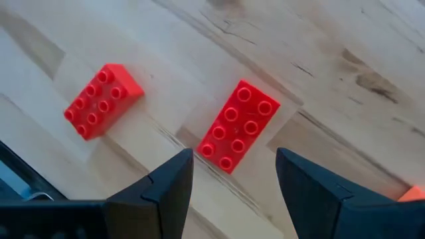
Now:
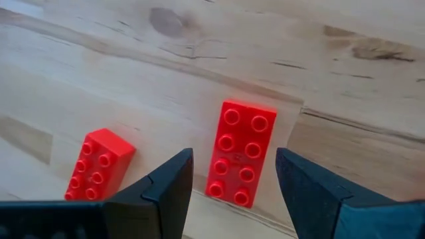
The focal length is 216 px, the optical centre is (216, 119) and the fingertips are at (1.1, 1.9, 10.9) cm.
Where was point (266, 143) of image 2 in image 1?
[263, 125]
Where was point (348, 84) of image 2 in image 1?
[343, 103]
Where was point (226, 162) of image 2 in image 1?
[224, 130]
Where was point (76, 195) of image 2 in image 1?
[77, 115]
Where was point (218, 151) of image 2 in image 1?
[221, 118]
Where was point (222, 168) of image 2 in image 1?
[220, 134]
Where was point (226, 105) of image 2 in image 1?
[242, 83]
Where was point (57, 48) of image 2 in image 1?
out of view
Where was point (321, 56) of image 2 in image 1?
[331, 72]
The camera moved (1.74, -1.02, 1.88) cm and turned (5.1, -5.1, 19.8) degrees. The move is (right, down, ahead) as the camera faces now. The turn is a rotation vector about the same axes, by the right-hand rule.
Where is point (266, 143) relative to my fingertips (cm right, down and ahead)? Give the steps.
Same point in image 1: (263, 125)
Lens distortion: small
Without the rotation = (263, 125) rotated by (-5.1, 5.1, -19.8) degrees = (286, 124)
Shift in x = 286 − 266 = 20 px
Pixels from centre = 286 − 216 = 70 px
Depth = (focal length × move right − pixels from centre × move ahead) ÷ shift = (216 × 1.74 − 70 × 1.88) ÷ 20 = (375.84 − 131.6) ÷ 20 = 244.24 ÷ 20 = 12.2 cm
Right of the camera = (x − centre x) × depth ÷ focal length = (266 − 216) × 12.2 ÷ 216 = 2.8 cm
Down from the camera = (y − centre y) × depth ÷ focal length = (143 − 119) × 12.2 ÷ 216 = 1.4 cm
From the fingertips = (right, down, depth) − fingertips = (2.8, 1.4, 12.2) − (1.1, 1.9, 10.9) = (1.7, -0.5, 1.3) cm
Between the fingers? maybe
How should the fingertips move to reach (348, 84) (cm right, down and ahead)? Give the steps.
Same point in image 1: (343, 103)
Lens distortion: small, but the parallax is too slight for a reliable depth
Depth by eye ≈ 12.5 cm
Right of the camera ≈ 7.8 cm
Down from the camera ≈ -2.1 cm
From the fingertips = (right, down, depth) − fingertips = (7.8, -2.1, 12.5) − (1.1, 1.9, 10.9) = (6.7, -4.0, 1.6) cm
Between the fingers? no
